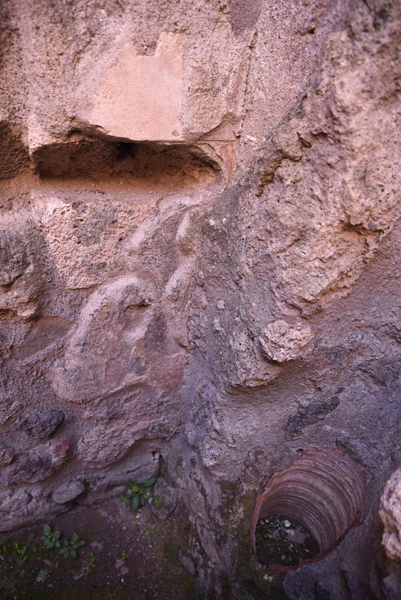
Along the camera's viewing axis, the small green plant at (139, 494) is 98.9 cm out.
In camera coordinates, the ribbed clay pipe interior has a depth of 85.0 cm.
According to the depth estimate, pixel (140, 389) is 87.9 cm from the camera.
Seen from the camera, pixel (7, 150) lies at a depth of 64.6 cm.
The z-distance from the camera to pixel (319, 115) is 59.0 cm.
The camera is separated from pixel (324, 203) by 61.5 cm.
